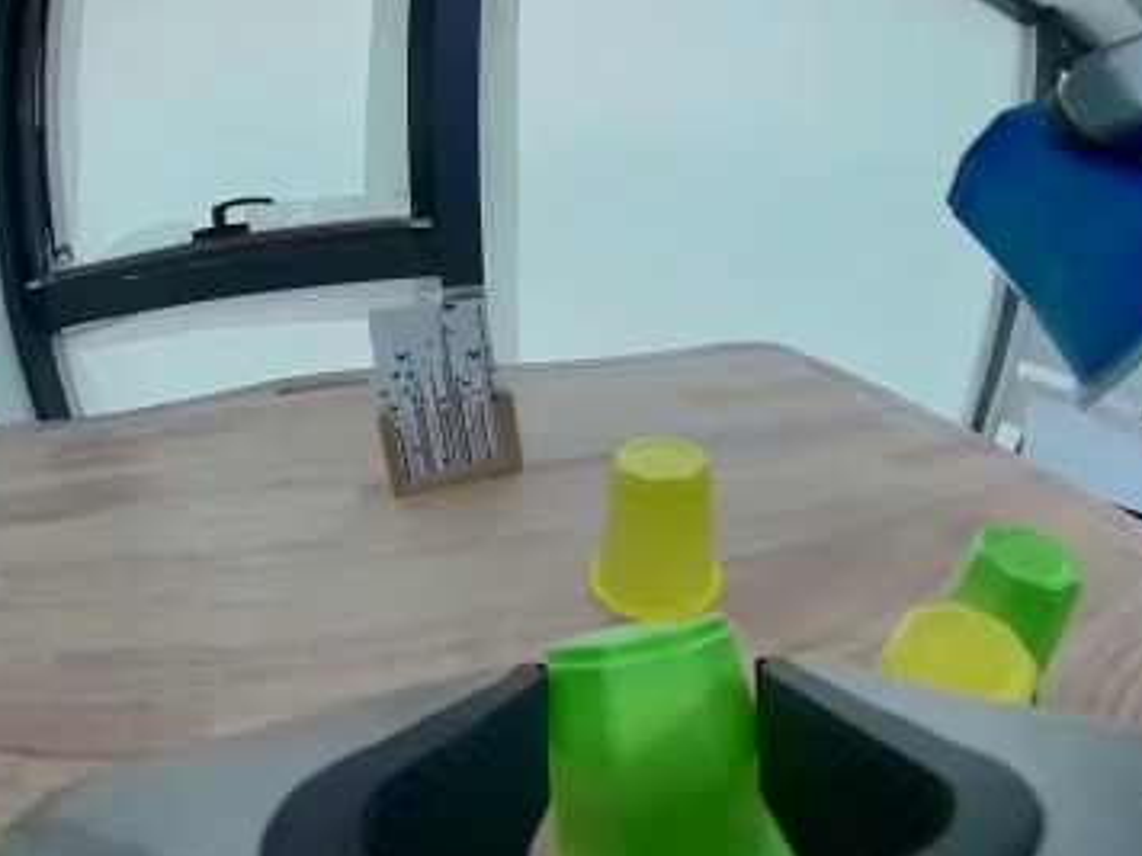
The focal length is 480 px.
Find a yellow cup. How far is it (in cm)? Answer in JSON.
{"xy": [659, 569], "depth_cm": 23.2}
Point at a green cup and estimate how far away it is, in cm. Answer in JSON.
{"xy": [678, 722], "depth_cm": 9.0}
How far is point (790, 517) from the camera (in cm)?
32.4
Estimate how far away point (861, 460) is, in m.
0.41
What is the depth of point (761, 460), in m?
0.40
